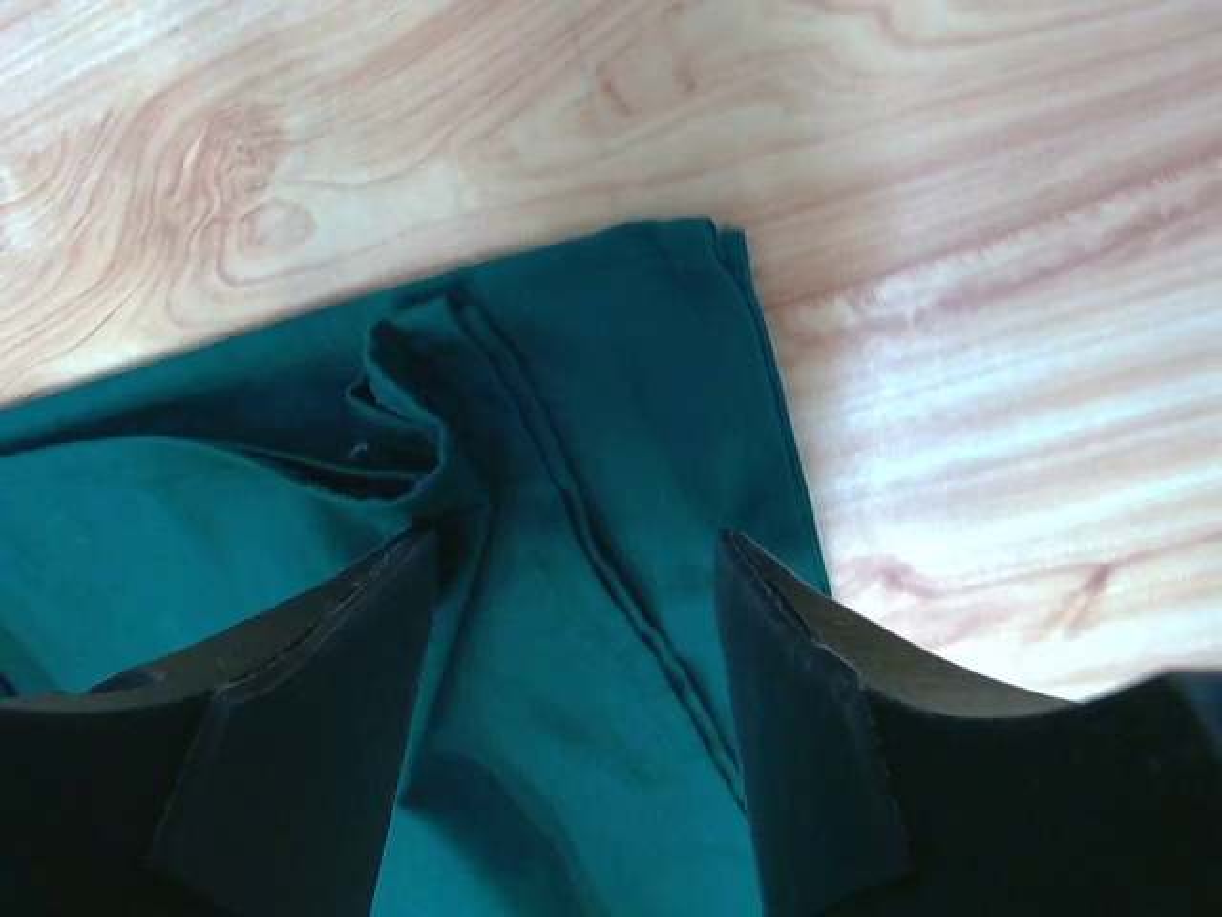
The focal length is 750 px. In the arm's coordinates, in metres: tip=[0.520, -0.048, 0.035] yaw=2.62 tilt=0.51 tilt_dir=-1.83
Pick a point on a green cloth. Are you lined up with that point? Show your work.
Green cloth: pixel (566, 405)
Going straight down, the gripper lands at: (582, 529)
Error right in the image ≈ -0.004 m
Error up in the image ≈ 0.027 m
Image right, in the arm's axes = (cos(yaw), sin(yaw)) = (cos(2.62), sin(2.62)) = (-0.867, 0.498)
Image up, in the arm's axes = (-sin(yaw), cos(yaw)) = (-0.498, -0.867)
Move = error right × image right + error up × image up = -0.004 × (-0.867, 0.498) + 0.027 × (-0.498, -0.867) = (-0.010, -0.025) m
New position = tip + move = (0.520, -0.048) + (-0.010, -0.025) = (0.510, -0.073) m
Length of the move = √((-0.010)² + (-0.025)²) = 0.027 m
Lined up (within 0.02 m)? 0.027 ≥ 0.02, so no
